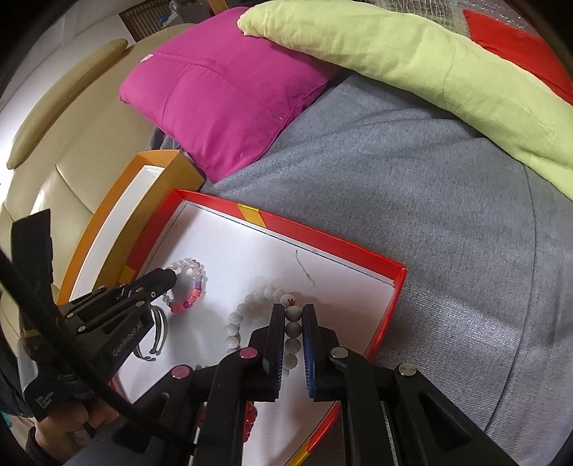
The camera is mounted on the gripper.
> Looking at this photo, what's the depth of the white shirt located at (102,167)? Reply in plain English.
I can't spot any white shirt.
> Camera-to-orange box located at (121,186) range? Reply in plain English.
Close to 0.312 m.
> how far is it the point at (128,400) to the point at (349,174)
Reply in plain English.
Close to 0.355 m.
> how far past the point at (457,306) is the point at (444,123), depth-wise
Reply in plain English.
Close to 0.070 m.
